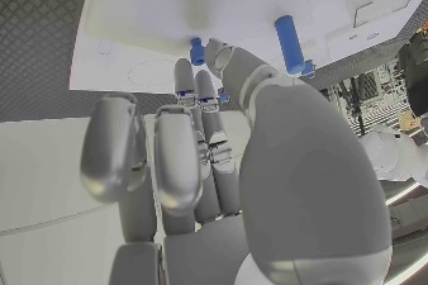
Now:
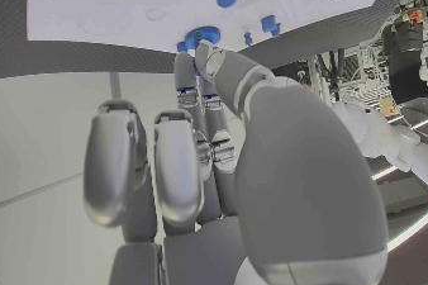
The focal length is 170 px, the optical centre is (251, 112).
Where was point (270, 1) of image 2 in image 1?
[311, 49]
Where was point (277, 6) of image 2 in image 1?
[316, 52]
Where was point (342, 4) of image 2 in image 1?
[371, 41]
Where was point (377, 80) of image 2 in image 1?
[395, 94]
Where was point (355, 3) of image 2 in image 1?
[382, 38]
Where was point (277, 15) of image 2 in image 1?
[314, 59]
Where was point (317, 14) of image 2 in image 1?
[348, 53]
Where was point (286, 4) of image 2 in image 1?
[325, 50]
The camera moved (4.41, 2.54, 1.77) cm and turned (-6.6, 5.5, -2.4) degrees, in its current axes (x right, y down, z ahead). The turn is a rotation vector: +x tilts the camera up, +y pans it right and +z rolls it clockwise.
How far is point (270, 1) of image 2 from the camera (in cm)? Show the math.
In image 1: (311, 49)
Lens distortion: too large to triangulate
Estimated depth ~ 21.4 cm
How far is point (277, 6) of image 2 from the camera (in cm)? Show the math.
In image 1: (316, 52)
Lens distortion: too large to triangulate
Estimated depth ~ 23.2 cm
